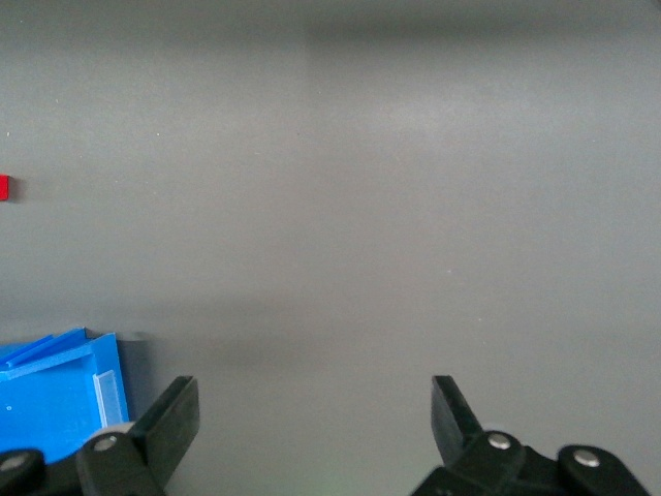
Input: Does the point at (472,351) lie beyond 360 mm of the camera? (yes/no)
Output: yes
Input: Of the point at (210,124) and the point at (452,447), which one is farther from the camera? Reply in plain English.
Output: Ranking the point at (452,447) and the point at (210,124) by depth, the farther comes out as the point at (210,124).
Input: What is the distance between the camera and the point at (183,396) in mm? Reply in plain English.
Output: The estimated depth of the point at (183,396) from the camera is 137 mm.
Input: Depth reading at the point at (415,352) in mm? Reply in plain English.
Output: The camera's distance to the point at (415,352) comes out to 602 mm.
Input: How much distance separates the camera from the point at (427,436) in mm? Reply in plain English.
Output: The point at (427,436) sits 624 mm from the camera.
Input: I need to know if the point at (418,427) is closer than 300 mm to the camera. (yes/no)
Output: no
